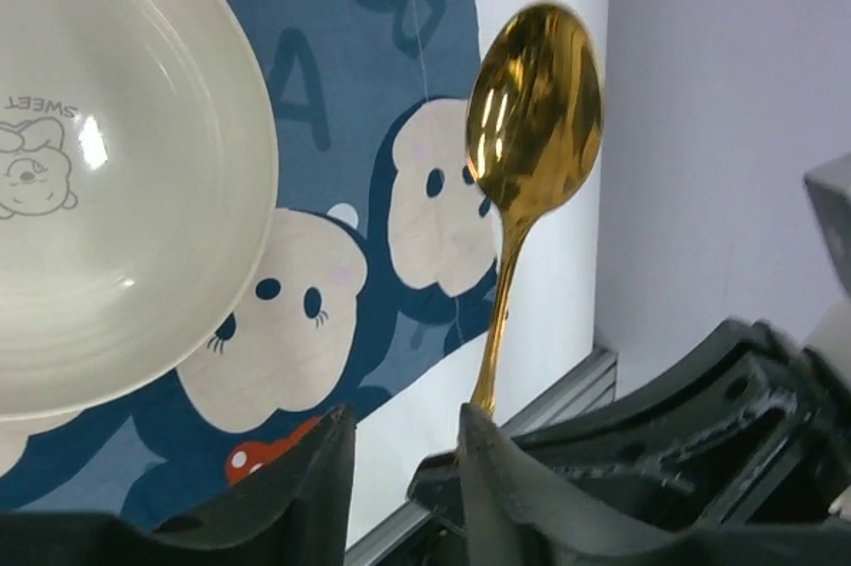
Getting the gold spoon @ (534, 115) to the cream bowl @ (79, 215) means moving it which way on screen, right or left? left
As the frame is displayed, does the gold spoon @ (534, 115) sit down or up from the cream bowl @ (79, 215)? up
